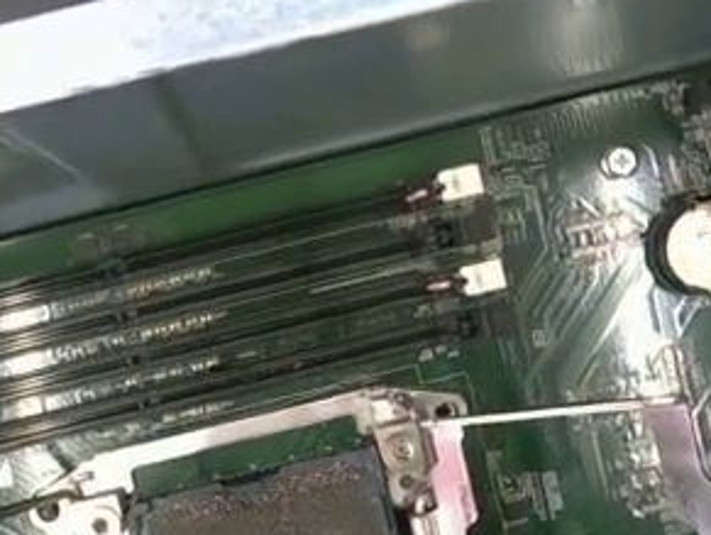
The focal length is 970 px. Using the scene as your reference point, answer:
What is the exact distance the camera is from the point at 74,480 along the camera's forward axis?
21.8 cm

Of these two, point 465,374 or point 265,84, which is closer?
point 265,84

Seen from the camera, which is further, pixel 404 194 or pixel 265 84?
pixel 404 194

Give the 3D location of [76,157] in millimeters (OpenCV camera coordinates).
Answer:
(-46, -18, 159)

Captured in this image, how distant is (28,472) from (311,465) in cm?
6.6

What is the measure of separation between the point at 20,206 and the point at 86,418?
5.1 centimetres

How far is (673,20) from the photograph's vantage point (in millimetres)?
174

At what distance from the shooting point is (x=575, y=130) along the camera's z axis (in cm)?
23.0

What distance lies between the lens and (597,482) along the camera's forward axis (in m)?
0.229

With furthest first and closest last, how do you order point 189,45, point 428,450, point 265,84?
1. point 428,450
2. point 265,84
3. point 189,45

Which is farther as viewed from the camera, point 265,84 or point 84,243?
point 84,243

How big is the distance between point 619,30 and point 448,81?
0.030 m

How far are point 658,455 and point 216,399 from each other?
0.344 feet

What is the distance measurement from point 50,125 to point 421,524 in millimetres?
131

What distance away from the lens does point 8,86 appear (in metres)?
0.072

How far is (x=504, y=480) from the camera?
0.227m

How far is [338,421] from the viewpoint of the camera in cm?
22.3

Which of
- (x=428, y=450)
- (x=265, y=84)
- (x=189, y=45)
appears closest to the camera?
(x=189, y=45)

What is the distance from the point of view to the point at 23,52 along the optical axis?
7.2 cm

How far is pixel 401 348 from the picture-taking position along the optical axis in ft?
0.734

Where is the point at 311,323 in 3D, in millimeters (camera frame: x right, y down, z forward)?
(-10, 13, 222)

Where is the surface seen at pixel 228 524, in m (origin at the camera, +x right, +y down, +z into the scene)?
(-0.029, 0.059, 0.219)

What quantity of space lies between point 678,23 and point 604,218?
0.199ft
